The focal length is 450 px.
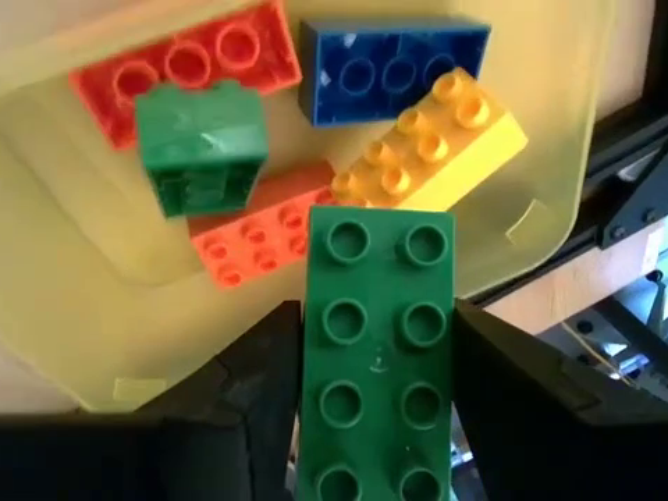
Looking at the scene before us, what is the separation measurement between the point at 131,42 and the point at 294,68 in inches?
2.47

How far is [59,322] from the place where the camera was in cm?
14.8

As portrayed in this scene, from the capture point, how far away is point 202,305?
222 mm

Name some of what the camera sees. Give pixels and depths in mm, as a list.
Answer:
- yellow tray (48, 167): 160 mm
- green brick (376, 350): 95 mm

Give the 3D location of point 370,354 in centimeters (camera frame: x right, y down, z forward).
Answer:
(0.8, 2.2, 9.5)

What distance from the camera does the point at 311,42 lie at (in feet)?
0.49

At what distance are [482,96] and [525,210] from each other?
0.06 metres

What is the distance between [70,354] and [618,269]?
364 mm

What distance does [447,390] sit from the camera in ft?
0.31

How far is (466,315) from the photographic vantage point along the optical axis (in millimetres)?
94

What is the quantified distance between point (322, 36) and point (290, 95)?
3.2 cm

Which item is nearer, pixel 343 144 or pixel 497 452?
pixel 497 452

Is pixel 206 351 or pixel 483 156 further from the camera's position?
pixel 206 351

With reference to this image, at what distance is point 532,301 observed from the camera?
0.33 m

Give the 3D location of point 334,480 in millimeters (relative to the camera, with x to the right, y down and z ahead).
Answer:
(0, 47, 91)

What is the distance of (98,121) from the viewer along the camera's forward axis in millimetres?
131

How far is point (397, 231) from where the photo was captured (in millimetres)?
99

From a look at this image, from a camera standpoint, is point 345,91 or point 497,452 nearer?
point 497,452
